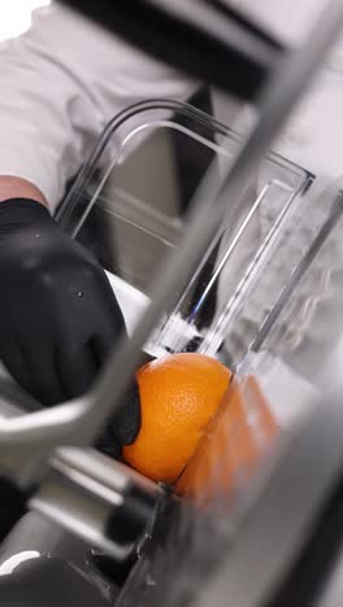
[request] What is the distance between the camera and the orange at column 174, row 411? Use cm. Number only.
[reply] 68.6
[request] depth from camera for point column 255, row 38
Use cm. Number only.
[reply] 42.0
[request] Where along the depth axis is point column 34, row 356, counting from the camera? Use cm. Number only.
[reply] 75.3
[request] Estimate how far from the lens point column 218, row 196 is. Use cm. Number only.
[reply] 40.9
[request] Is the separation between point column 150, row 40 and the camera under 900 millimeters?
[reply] yes
